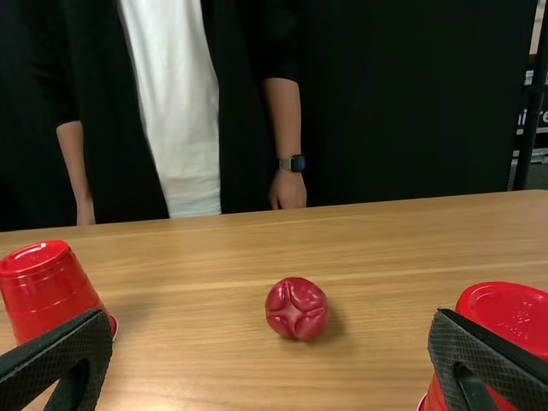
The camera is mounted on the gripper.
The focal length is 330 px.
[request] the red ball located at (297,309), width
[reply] 6.2 cm
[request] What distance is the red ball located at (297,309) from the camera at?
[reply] 31.8 cm
